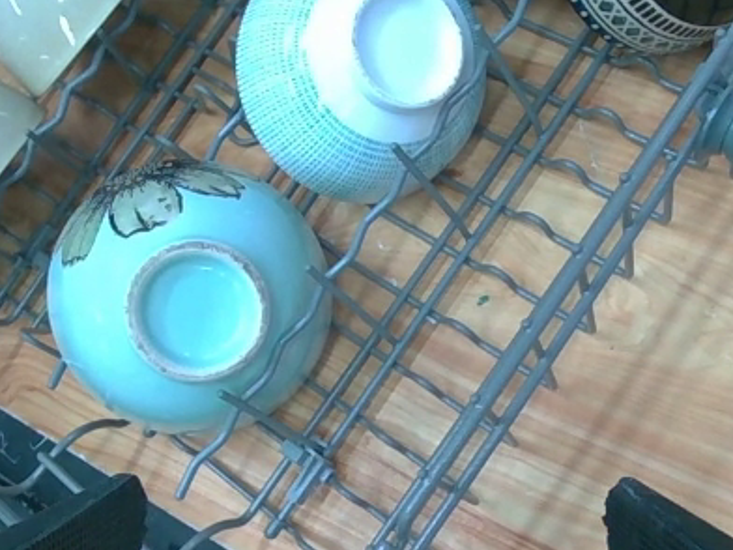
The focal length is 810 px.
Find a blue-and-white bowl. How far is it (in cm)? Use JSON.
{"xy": [359, 57], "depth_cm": 30.4}
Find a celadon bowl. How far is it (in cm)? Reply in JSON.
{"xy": [182, 289], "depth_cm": 29.8}
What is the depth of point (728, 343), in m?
0.331
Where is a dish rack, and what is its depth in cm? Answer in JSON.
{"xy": [541, 101], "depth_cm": 37.4}
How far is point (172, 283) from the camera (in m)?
0.296
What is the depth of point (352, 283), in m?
0.386
